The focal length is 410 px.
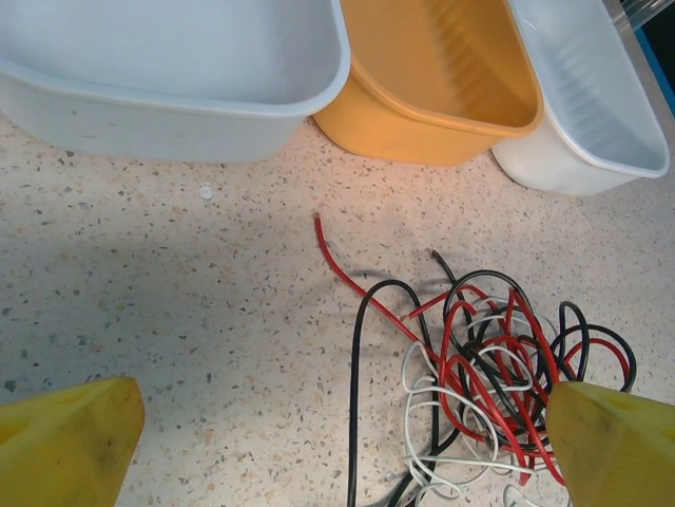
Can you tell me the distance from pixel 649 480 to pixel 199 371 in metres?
0.165

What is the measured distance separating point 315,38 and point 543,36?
346 millimetres

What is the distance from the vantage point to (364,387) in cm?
21.8

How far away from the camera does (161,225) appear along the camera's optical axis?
19.9 cm

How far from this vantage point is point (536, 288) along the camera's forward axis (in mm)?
310

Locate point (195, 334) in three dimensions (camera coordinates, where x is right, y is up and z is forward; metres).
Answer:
(-0.066, -0.038, 0.189)

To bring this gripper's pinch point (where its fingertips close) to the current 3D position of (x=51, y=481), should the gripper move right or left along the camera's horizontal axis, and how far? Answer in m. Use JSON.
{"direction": "left", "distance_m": 0.048}

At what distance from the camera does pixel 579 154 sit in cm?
28.2

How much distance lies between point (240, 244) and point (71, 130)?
89 mm

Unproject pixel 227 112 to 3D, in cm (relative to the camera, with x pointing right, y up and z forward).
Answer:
(-4.3, 5.5, 15.9)

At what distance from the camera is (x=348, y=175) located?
0.264 meters

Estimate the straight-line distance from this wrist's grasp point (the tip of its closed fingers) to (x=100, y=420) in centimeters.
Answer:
4.9

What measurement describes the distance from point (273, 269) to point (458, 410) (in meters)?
0.130

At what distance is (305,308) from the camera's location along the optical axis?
218mm

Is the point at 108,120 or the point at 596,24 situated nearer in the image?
the point at 108,120

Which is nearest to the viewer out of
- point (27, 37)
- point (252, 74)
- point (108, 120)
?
point (108, 120)

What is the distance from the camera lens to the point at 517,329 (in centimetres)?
28.5

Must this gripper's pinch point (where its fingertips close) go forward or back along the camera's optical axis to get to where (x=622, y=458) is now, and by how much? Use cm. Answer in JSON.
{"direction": "back", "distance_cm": 2.3}

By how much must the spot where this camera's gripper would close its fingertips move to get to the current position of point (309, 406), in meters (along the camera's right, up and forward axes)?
(-0.015, -0.041, 0.108)

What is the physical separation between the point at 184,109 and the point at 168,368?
0.109m

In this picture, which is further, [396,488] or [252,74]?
[252,74]

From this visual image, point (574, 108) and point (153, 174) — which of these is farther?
point (574, 108)

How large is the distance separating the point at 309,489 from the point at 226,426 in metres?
0.049

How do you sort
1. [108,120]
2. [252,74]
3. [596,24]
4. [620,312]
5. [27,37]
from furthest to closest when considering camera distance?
[596,24] → [620,312] → [252,74] → [27,37] → [108,120]

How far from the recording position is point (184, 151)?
0.635 ft

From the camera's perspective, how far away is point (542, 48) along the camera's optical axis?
44.0 cm

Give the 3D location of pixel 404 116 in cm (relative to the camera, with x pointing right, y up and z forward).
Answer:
(3.6, 7.2, 21.8)
